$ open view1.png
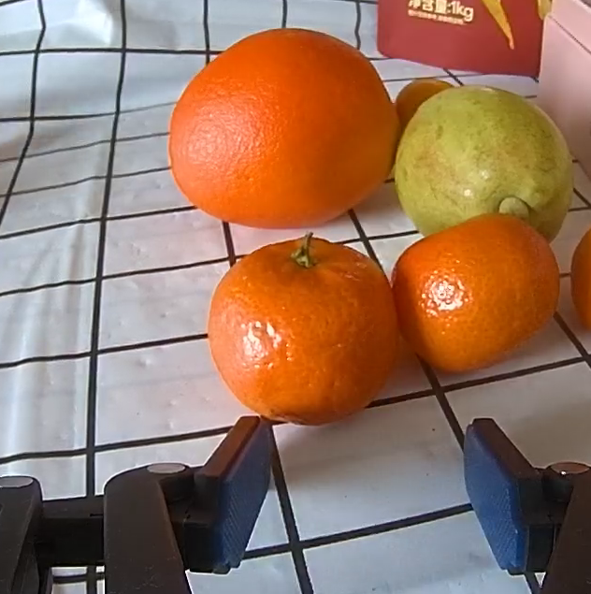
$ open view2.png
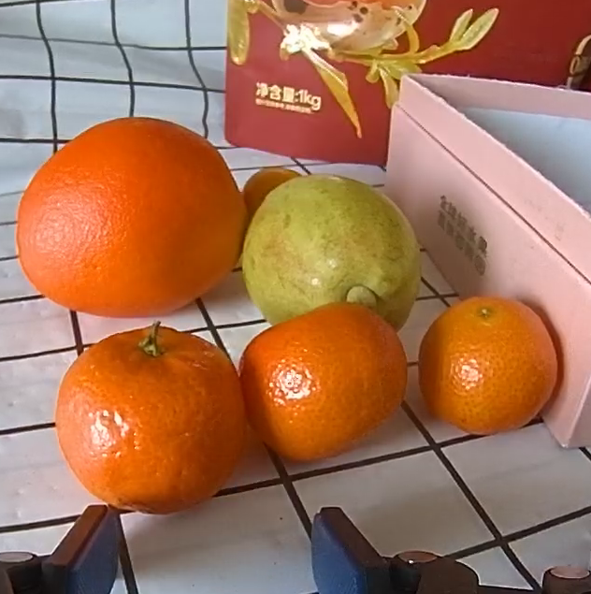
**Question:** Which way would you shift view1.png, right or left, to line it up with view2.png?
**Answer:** left

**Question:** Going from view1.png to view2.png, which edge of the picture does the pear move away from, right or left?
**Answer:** right

